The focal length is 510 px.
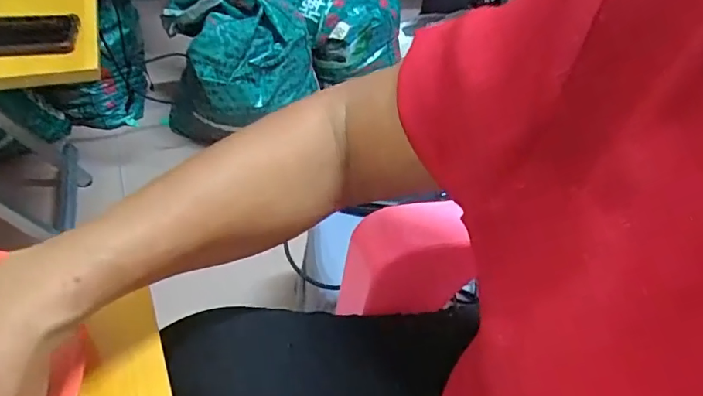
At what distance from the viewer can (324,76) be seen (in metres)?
1.258

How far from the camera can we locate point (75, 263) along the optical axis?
9.08 inches

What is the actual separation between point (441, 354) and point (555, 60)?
0.255 meters

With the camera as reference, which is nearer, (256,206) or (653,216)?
(653,216)

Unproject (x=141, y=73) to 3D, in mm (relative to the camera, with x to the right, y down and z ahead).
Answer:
(-453, -267, 1080)

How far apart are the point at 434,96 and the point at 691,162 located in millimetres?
119

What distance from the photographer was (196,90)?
40.23 inches

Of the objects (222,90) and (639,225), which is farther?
(222,90)

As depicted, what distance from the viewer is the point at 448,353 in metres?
0.399

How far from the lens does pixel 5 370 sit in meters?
0.209

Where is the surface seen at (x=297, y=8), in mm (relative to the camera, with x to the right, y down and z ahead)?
(-124, -431, 1155)

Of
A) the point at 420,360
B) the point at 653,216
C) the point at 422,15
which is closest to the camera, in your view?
the point at 653,216

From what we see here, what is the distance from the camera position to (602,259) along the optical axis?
209 mm

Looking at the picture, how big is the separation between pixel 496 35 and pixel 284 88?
0.917 meters

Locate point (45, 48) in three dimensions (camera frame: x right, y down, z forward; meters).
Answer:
(-0.315, -0.154, 0.511)

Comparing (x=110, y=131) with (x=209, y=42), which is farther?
(x=110, y=131)

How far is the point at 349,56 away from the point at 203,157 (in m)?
1.009

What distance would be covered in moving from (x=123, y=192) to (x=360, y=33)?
0.641 metres

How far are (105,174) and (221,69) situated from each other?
32.8cm

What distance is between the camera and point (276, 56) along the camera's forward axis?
1.068 m

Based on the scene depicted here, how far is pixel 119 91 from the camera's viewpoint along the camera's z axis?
1126 millimetres

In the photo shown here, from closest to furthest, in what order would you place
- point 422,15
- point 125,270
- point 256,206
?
point 125,270
point 256,206
point 422,15

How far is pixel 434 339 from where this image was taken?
1.324ft
